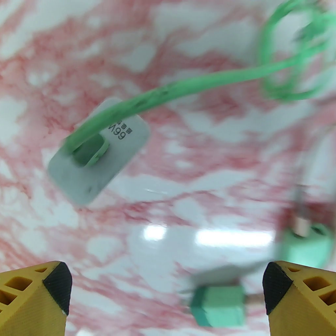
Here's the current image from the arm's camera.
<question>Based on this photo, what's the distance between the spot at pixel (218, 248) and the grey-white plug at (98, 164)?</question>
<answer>4.7 in</answer>
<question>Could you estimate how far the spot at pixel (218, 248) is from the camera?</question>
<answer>6.5 in</answer>
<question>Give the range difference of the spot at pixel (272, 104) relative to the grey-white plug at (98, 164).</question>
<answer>1.3 in</answer>
